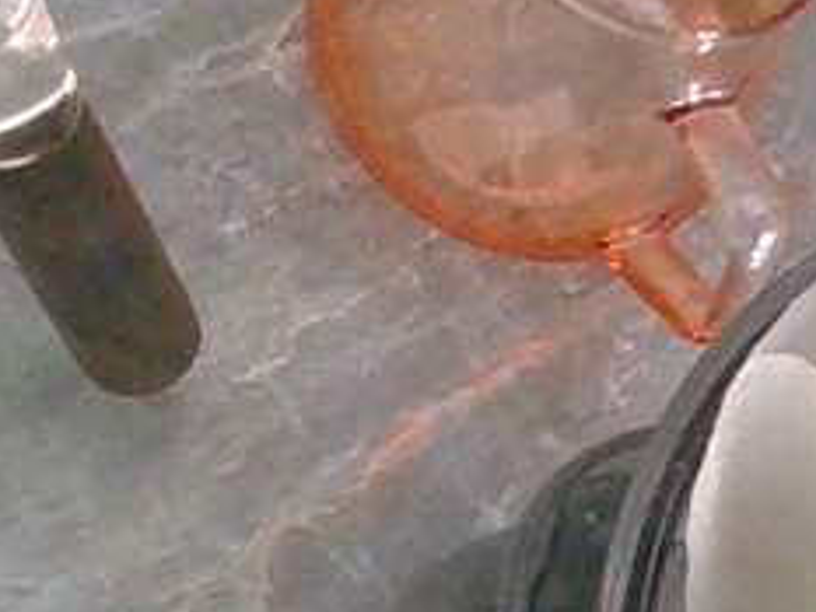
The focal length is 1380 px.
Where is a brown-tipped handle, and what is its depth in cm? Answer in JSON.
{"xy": [68, 215], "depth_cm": 20.4}
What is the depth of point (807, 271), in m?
0.130
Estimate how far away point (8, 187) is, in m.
0.196
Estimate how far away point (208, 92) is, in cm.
29.7
